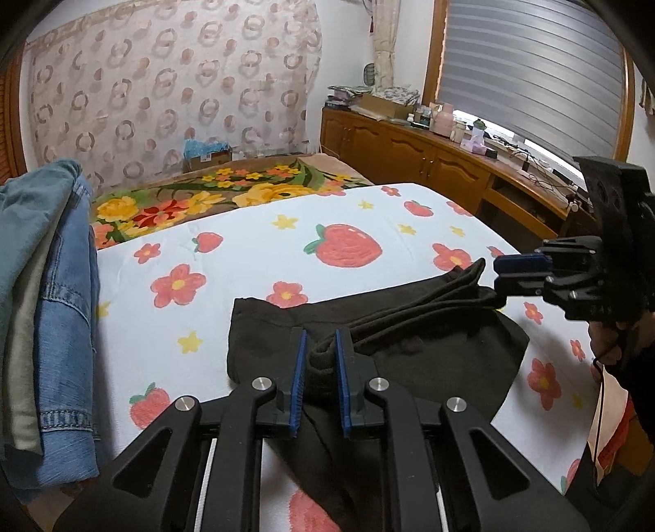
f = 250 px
Would you say the spot at pixel (131, 384) lies more than 30 cm from where the camera is?
Options: No | Yes
-> No
In this picture, how far from the camera is the wooden cabinet near (409, 151)?
Options: 270.3 cm | 541.6 cm | 67.3 cm | 134.9 cm
-> 134.9 cm
The spot at pixel (208, 272) is less than 10 cm from camera, true?
Options: No | Yes
-> No
closest to cam between the floral blanket near (213, 192) and the strawberry-print sheet near (254, 262)?
Options: the strawberry-print sheet | the floral blanket
-> the strawberry-print sheet
Distance from camera to the spot at pixel (324, 121): does it exceed 240 cm?
Options: Yes | No
-> No
Which one is less deep in the scene, the spot at pixel (127, 194) or the spot at pixel (389, 249)?
Options: the spot at pixel (127, 194) | the spot at pixel (389, 249)
-> the spot at pixel (389, 249)
Based on this photo, what's the distance between the wooden cabinet near (409, 151) and the strawberry-print sheet near (254, 262)?
Options: 147.0 cm | 382.5 cm | 237.1 cm | 617.1 cm
-> 147.0 cm
